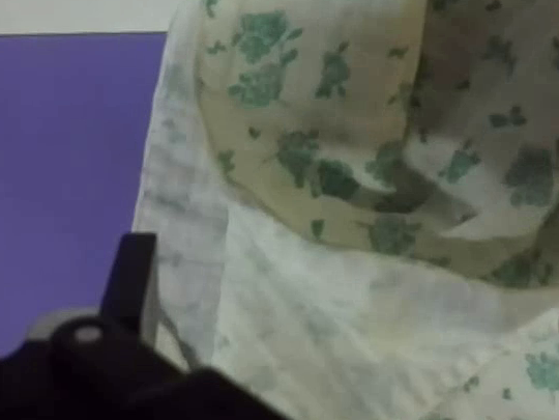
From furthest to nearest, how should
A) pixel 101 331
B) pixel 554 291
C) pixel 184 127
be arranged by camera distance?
pixel 184 127 → pixel 554 291 → pixel 101 331

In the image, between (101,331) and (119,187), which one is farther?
(119,187)

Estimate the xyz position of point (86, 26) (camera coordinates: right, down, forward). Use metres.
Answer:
(-0.060, -0.057, 0.228)

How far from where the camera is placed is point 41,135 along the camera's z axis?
9.41 inches

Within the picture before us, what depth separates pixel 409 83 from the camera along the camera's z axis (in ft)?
0.67

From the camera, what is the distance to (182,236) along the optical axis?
9.38 inches

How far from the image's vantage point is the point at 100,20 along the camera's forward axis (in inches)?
8.96

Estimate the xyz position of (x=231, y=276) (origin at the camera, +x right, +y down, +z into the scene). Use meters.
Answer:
(-0.015, 0.021, 0.237)

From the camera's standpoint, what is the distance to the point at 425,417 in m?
0.25

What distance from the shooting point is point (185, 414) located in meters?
0.09

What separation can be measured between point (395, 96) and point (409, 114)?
0.040 feet

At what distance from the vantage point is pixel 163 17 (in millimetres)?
227

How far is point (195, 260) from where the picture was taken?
240mm

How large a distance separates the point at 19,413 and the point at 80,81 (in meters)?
0.14

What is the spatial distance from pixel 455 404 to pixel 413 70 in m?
0.11

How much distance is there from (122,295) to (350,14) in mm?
105

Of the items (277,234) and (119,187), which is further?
(119,187)

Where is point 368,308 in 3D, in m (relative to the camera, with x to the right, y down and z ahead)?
(0.023, 0.026, 0.204)

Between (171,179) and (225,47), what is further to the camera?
(171,179)

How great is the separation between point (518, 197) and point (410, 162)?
0.03m

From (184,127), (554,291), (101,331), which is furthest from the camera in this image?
(184,127)

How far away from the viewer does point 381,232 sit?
203 millimetres

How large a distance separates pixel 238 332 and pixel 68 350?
0.437 ft
